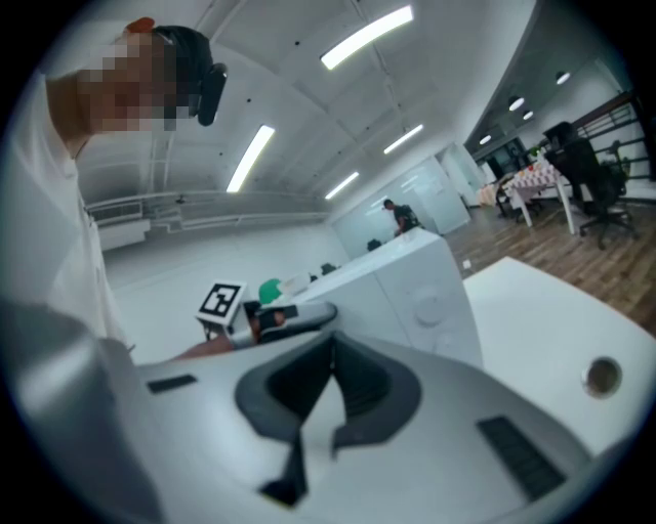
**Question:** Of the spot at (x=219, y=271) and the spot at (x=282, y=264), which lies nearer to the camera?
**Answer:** the spot at (x=219, y=271)

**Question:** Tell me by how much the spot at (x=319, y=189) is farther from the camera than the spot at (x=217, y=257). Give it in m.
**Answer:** 2.54 meters

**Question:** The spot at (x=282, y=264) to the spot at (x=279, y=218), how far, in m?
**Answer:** 1.36 meters

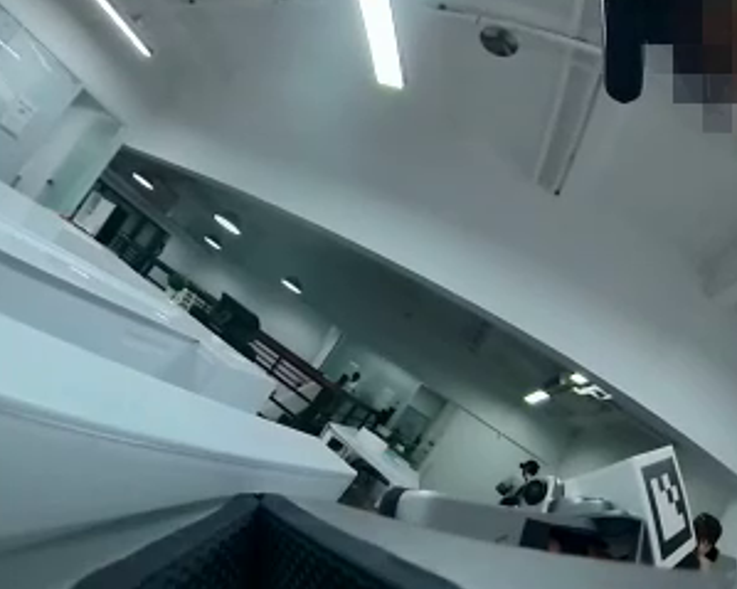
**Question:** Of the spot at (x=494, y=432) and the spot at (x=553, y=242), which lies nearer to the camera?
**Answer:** the spot at (x=553, y=242)

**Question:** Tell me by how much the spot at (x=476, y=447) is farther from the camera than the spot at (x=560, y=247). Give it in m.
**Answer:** 1.61 meters

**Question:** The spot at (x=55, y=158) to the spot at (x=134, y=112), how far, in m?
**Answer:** 1.44 meters

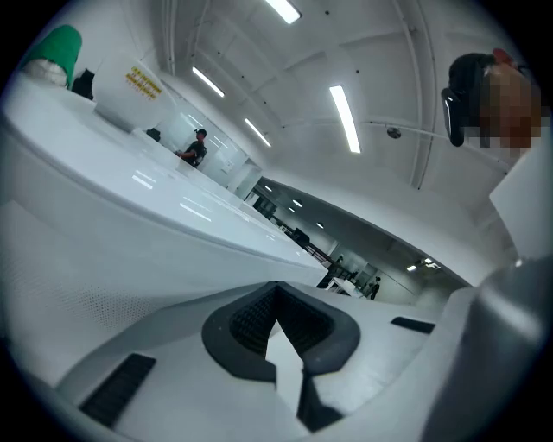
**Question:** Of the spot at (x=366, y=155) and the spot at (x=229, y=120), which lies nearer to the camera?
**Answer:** the spot at (x=366, y=155)

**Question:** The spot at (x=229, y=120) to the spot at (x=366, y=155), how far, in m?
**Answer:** 4.74 meters

